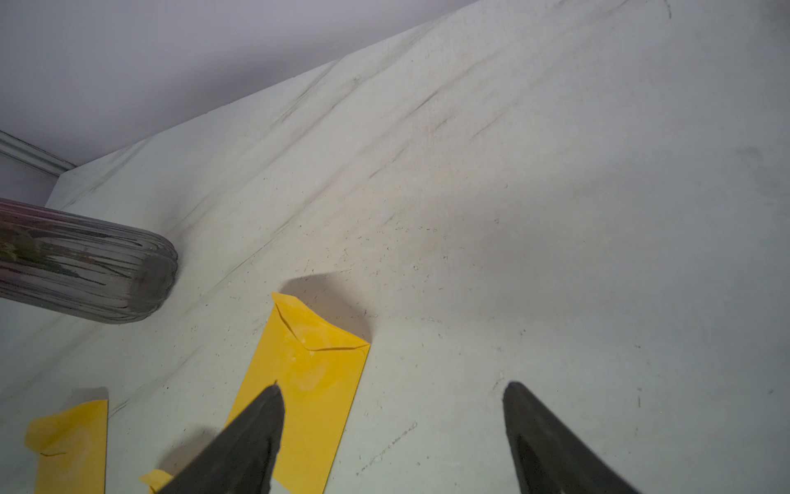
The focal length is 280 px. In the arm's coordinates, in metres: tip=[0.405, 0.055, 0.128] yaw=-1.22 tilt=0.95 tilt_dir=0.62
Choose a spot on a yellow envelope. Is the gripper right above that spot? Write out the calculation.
Yellow envelope: pixel (308, 355)
Where the gripper would land: (448, 390)
Offset right in the picture ≈ -0.116 m
Offset up in the picture ≈ 0.022 m
Picture right, in the arm's axes = (cos(yaw), sin(yaw)) = (cos(-1.22), sin(-1.22)) = (0.344, -0.939)
Picture up, in the arm's axes = (-sin(yaw), cos(yaw)) = (0.939, 0.344)
Move = offset right × picture right + offset up × picture up = -0.116 × (0.344, -0.939) + 0.022 × (0.939, 0.344) = (-0.019, 0.116) m
Goal = tip + move = (0.405, 0.055) + (-0.019, 0.116) = (0.386, 0.171) m
Distance to move = √((-0.019)² + 0.116²) = 0.118 m
Lined up (within 0.02 m)? 0.118 ≥ 0.02, so no
